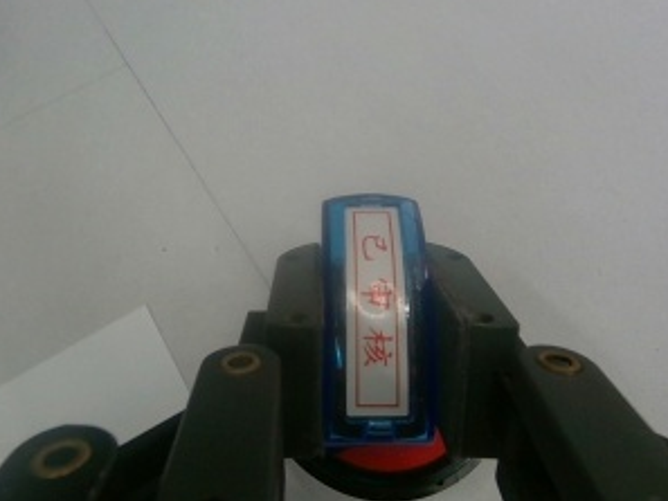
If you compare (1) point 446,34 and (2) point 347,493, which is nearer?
(2) point 347,493

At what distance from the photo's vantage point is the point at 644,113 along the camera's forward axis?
0.182m

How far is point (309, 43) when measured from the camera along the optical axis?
19.9 cm

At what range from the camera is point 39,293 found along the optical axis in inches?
6.25

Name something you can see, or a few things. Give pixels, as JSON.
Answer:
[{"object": "stamp", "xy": [378, 315]}]

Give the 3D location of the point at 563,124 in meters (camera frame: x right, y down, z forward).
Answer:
(0.084, -0.046, 0.181)

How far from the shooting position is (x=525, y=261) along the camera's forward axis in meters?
0.159

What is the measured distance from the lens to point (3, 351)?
5.94 inches

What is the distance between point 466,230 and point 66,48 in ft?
0.586

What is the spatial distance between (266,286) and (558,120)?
0.123m

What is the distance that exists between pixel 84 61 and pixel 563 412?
214mm

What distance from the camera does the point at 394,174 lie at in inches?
6.84

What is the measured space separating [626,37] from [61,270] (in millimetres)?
231

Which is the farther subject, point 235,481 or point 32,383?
point 32,383

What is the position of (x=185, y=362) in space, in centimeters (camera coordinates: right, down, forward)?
(-4.6, 3.5, 14.8)

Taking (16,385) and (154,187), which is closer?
(16,385)

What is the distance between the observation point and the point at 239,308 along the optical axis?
0.155 meters

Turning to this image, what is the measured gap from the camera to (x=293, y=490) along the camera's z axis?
0.434 feet
